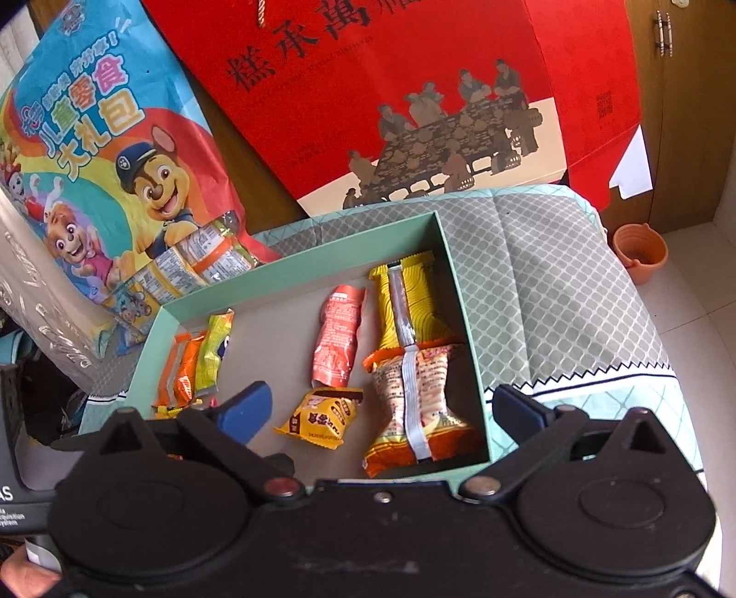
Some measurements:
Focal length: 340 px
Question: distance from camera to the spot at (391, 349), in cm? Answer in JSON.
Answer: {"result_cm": 27.0}

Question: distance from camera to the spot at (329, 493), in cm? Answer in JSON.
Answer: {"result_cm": 5.4}

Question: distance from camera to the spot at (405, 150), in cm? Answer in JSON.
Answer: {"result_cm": 38.1}

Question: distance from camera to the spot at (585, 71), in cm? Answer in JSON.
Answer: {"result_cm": 29.9}

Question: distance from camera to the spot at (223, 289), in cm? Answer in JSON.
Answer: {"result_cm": 38.8}

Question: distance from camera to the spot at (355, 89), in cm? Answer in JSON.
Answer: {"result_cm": 31.8}

